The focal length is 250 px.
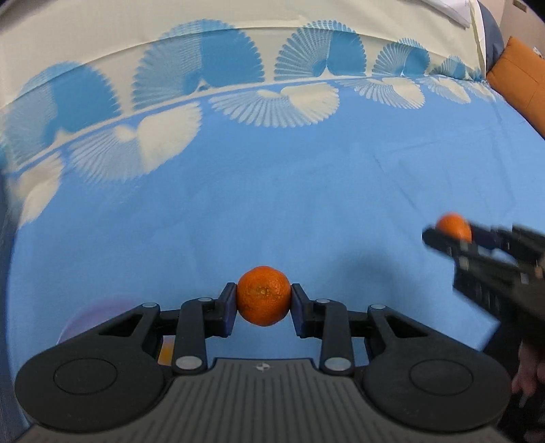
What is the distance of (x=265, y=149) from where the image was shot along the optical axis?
385mm

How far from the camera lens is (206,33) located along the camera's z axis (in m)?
0.37

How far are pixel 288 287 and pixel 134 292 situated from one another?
0.695ft

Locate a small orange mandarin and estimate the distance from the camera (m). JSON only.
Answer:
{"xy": [264, 295], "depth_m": 0.131}

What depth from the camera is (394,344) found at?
0.213 feet

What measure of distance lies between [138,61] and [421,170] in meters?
0.54

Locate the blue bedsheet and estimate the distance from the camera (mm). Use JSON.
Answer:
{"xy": [307, 191], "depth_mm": 339}

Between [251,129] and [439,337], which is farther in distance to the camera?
[251,129]

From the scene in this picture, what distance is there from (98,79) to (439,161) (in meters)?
0.65

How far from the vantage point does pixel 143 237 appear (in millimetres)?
304

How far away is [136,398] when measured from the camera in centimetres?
4.2

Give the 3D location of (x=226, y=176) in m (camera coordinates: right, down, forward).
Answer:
(-0.055, -0.073, 0.356)

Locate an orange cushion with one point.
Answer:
[521,82]

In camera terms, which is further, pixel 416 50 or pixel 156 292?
pixel 416 50

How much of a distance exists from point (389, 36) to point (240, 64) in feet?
1.44

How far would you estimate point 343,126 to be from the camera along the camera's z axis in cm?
42.2

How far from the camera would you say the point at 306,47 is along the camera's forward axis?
1.496 feet

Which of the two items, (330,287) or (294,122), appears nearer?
(330,287)

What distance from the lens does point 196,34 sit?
36.1cm

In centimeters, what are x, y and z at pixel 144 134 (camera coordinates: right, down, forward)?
(-22.1, -17.0, 40.5)
